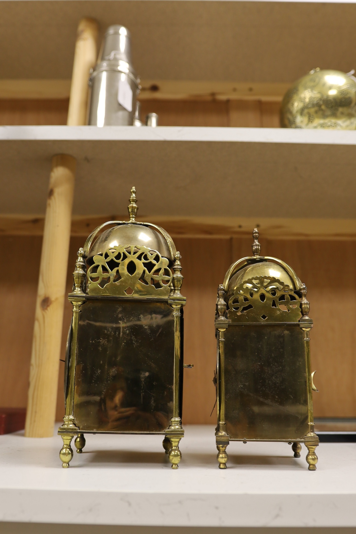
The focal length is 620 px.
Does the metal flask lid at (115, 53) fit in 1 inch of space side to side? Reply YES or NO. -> NO
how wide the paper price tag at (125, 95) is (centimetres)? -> 2.7 centimetres
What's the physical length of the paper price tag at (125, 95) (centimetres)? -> 5.8 centimetres
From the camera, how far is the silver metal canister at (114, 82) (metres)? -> 1.131 metres
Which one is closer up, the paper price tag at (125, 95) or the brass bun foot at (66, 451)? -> The brass bun foot
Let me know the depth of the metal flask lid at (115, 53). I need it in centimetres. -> 114.8 centimetres
